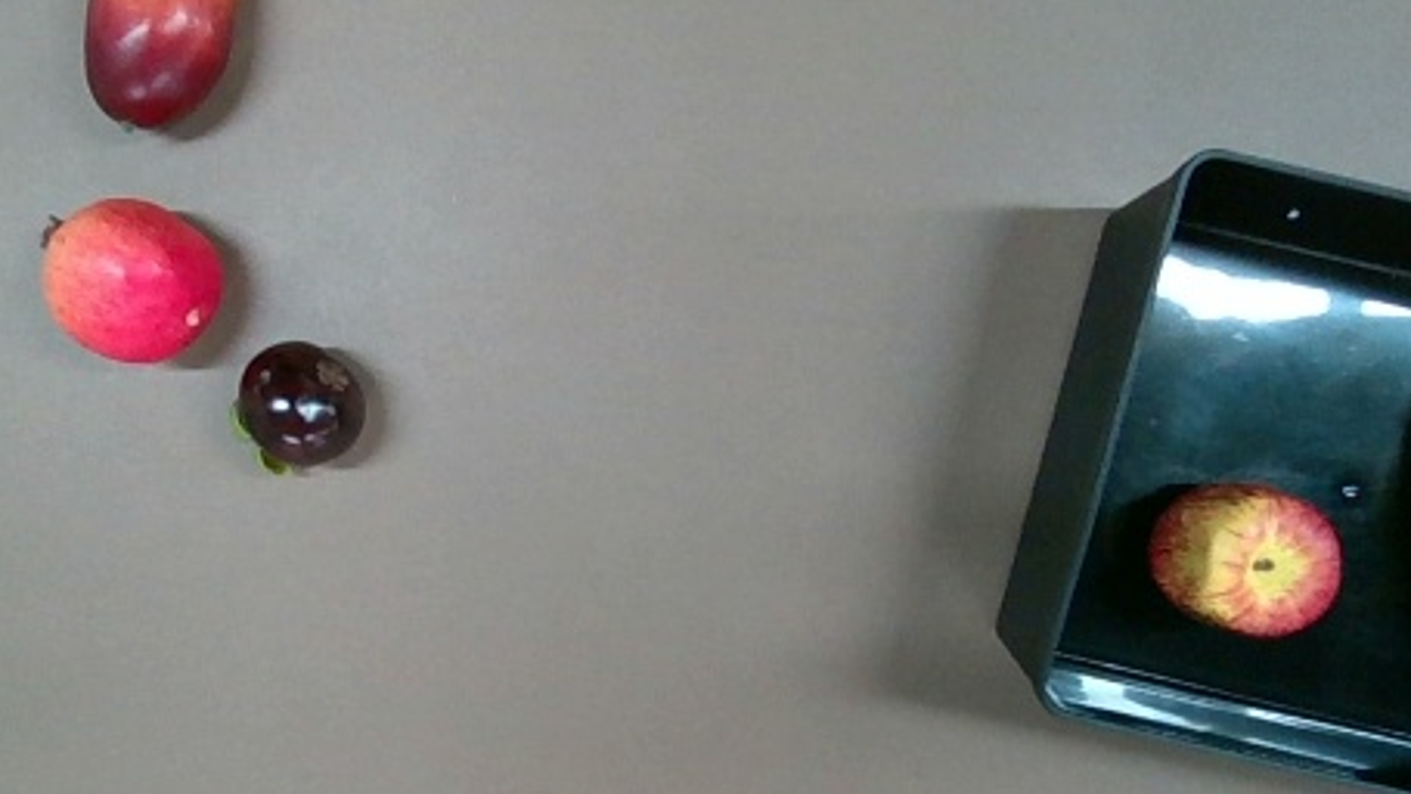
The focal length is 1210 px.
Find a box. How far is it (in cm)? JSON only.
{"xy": [1279, 330], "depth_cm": 58.4}
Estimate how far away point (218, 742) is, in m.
0.638
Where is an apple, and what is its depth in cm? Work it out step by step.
Location: (1245, 553)
Opposite edges: (1223, 628), (1269, 489)
Size in the image = sqrt((1269 - 1223)^2 + (628 - 489)^2) = 146 px
Physical size ≈ 6.5 cm
Depth = focal length * physical size / size in the image = 1210 * 6.5 / 146 = 53.9 cm
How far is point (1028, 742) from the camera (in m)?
0.613
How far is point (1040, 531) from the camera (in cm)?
56.9
